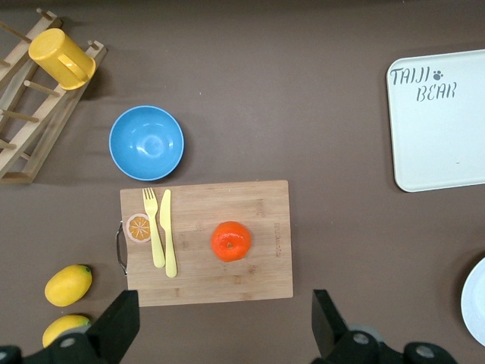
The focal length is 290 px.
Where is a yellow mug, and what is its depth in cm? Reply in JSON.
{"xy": [53, 49], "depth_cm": 44.6}
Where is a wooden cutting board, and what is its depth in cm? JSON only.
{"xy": [206, 280], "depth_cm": 58.2}
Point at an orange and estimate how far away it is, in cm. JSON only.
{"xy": [231, 236], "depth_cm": 52.0}
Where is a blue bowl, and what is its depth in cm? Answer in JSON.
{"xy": [145, 136], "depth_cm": 55.8}
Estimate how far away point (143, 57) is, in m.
0.57
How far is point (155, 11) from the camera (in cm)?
56.2
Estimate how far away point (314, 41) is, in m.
0.57
